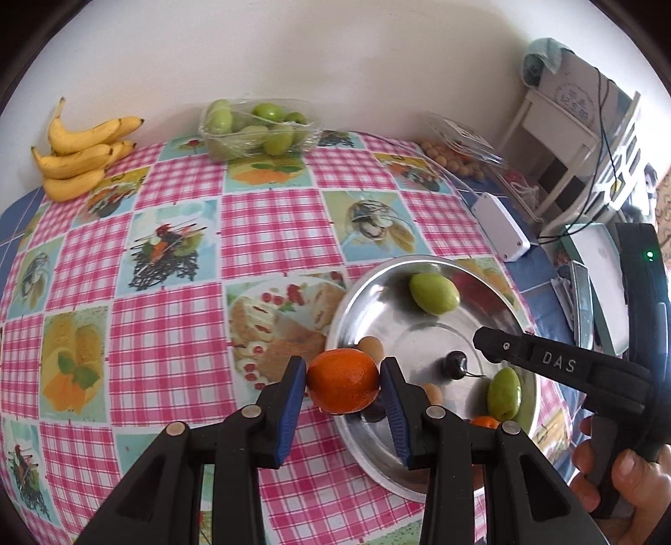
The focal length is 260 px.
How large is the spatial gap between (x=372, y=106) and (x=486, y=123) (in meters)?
0.31

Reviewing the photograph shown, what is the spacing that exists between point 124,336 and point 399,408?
0.759 ft

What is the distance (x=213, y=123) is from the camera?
0.845ft

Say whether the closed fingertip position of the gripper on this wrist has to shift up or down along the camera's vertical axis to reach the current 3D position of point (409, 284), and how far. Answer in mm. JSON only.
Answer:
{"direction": "up", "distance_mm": 46}

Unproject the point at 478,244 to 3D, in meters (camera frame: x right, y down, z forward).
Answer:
(0.206, -0.075, 0.338)

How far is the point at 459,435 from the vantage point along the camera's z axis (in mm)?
64

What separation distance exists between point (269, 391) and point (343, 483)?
12.9cm

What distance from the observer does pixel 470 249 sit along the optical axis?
0.33 metres

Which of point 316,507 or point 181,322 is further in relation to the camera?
point 181,322

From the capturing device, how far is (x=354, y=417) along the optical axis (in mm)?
177

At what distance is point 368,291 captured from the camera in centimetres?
22.1

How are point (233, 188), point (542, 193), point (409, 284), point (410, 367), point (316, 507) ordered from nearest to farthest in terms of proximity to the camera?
point (316, 507)
point (410, 367)
point (409, 284)
point (233, 188)
point (542, 193)

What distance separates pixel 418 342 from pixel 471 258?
0.531 feet

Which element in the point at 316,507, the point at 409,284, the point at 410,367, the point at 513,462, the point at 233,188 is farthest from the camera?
the point at 233,188

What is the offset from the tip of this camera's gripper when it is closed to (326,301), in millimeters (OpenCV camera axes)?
(-12, -29, 104)

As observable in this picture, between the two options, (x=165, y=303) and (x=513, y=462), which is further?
(x=165, y=303)

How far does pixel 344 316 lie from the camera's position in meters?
0.20

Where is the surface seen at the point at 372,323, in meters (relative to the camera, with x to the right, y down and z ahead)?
(0.029, 0.025, 0.231)

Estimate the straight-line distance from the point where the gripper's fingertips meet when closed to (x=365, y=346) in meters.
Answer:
0.07

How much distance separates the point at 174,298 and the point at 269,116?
0.944 ft

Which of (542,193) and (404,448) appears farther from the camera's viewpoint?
(542,193)

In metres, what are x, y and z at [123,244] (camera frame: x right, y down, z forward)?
(-0.244, -0.058, 0.210)

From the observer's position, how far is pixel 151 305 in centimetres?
19.0

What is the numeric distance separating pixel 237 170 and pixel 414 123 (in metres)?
0.38

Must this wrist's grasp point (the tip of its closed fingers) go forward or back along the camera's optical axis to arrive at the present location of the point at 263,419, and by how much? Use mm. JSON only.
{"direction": "back", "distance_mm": 56}

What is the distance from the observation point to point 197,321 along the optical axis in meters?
0.20

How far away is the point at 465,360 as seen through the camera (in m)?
0.21
